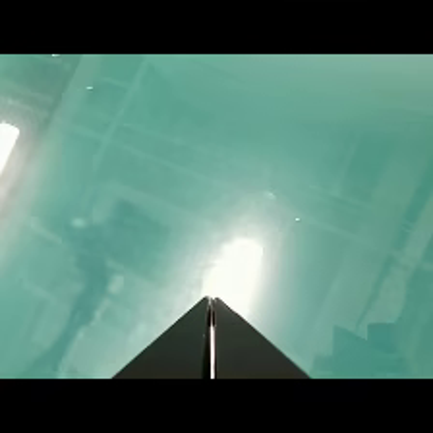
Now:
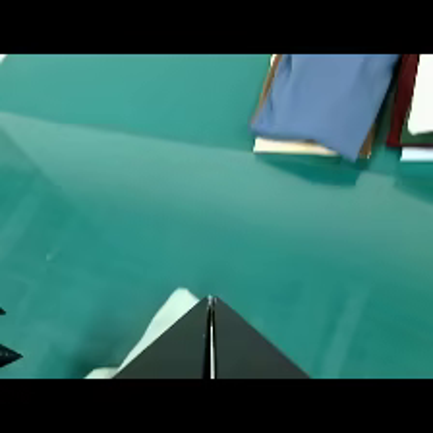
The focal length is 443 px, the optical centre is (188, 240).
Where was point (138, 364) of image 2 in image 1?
on the gripper
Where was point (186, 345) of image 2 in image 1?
on the gripper
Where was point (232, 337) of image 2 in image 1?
on the gripper
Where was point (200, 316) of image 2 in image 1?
on the gripper
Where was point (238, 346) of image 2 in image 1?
on the gripper
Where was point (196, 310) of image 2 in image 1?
on the gripper
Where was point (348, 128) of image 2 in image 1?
out of view
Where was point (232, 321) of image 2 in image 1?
on the gripper
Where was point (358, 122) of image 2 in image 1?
out of view
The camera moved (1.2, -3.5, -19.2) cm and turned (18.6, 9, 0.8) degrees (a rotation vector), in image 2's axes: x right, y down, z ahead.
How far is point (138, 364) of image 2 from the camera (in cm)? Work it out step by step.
Match in image 1: it moves with the camera, so can't triangulate
Estimated depth ≈ 11.2 cm
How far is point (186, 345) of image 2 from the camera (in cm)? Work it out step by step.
Match in image 1: it moves with the camera, so can't triangulate
Estimated depth ≈ 12.3 cm
